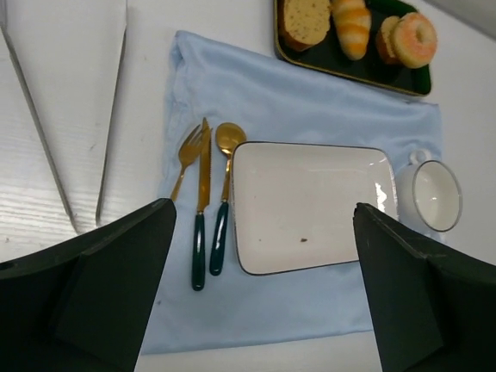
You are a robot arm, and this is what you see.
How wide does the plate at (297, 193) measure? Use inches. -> 6 in
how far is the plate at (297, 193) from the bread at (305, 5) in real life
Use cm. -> 27 cm
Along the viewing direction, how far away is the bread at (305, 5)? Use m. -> 0.48 m
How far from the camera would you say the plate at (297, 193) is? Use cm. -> 43 cm
